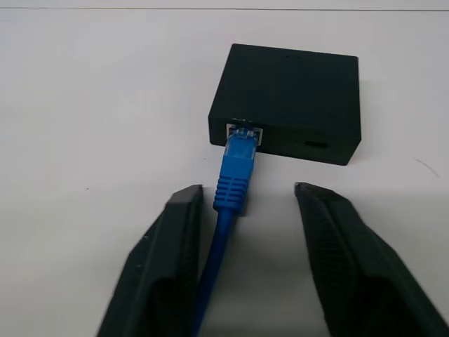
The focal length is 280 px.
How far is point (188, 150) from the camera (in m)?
0.12
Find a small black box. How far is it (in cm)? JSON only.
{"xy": [298, 95], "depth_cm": 11.0}
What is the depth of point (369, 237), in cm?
6.5
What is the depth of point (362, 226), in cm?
6.7
